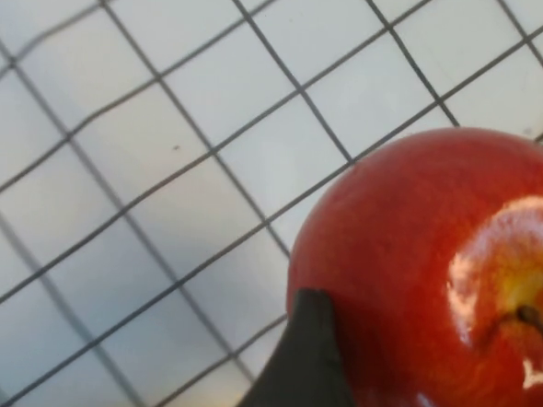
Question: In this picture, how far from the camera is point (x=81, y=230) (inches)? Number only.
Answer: 9.3

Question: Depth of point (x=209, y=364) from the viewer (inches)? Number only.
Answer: 9.3

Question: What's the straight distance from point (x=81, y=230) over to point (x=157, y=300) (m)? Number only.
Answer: 0.044

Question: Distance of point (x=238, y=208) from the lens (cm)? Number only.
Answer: 23.7

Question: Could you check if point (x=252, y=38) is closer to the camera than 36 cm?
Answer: yes

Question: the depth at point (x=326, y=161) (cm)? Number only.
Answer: 23.7

